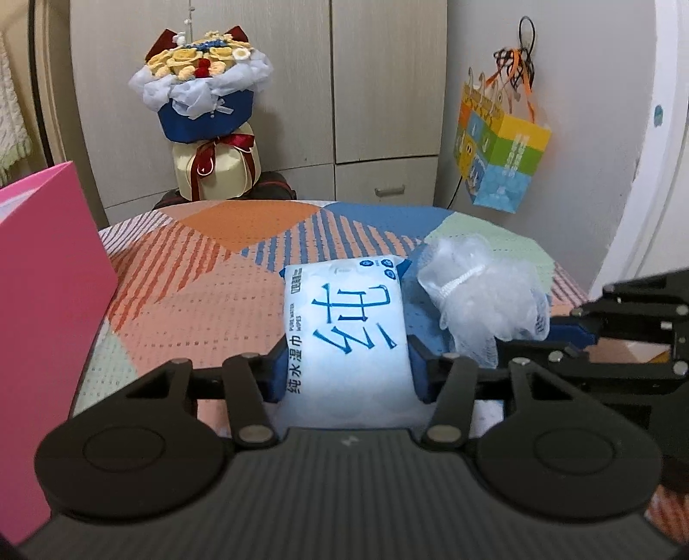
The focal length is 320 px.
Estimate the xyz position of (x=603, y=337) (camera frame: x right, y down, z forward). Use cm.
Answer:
(13.6, 3.8, 12.8)

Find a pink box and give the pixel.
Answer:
(47, 302)

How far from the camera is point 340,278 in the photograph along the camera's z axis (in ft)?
0.556

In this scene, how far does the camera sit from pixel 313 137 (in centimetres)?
82.0

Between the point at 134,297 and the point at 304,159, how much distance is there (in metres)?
0.714

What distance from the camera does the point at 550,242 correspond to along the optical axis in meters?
0.555

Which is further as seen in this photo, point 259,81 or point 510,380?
point 259,81

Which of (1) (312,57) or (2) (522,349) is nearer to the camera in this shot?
(2) (522,349)

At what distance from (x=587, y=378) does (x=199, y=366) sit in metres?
0.193

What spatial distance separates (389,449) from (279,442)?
0.023 meters

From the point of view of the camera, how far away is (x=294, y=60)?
68.1 cm

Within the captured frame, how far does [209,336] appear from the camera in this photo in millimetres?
185

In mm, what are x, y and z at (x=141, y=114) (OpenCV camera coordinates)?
(-527, -385, 628)

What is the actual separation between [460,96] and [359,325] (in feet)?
2.944

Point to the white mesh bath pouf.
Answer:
(478,297)

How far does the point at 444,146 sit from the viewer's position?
3.163 feet

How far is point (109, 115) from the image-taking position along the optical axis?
0.591 metres

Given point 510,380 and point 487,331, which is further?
point 487,331

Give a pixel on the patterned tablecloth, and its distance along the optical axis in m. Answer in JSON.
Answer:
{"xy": [207, 293], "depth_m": 0.219}

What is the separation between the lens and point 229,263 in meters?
0.251
